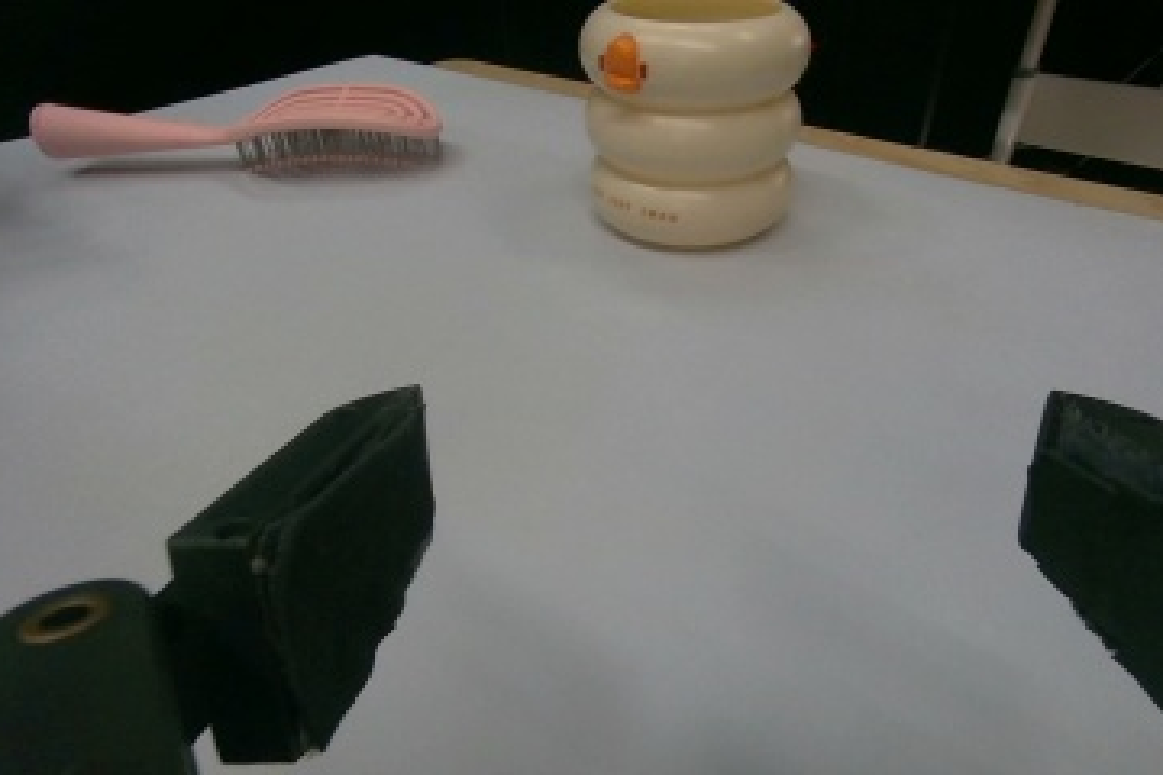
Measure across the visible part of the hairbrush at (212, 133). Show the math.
Physical span ≈ 22.3 cm
Edge pixels: (37, 144), (437, 120)
Apparent span = √((437 − 37)² + (144 − 120)²) = 401 px
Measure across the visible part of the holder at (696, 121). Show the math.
Physical span ≈ 9.4 cm
Edge pixels: (589, 124), (799, 124)
Apparent span = 799 − 589 = 210 px
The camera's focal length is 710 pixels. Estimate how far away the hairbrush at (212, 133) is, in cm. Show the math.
Distance from the camera = focal length × physical span ÷ apparent span = 710 × 22.3 ÷ 401 = 39.5 cm
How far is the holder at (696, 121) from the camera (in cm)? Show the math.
Distance from the camera = focal length × physical span ÷ apparent span = 710 × 9.4 ÷ 210 = 31.8 cm
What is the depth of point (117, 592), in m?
0.060
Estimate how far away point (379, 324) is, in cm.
28.7
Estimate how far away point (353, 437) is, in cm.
7.5
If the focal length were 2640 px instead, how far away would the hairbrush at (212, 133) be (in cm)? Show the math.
Distance from the camera = focal length × physical span ÷ apparent span = 2640 × 22.3 ÷ 401 = 146.8 cm
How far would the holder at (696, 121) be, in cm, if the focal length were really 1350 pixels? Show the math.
Distance from the camera = focal length × physical span ÷ apparent span = 1350 × 9.4 ÷ 210 = 60.4 cm
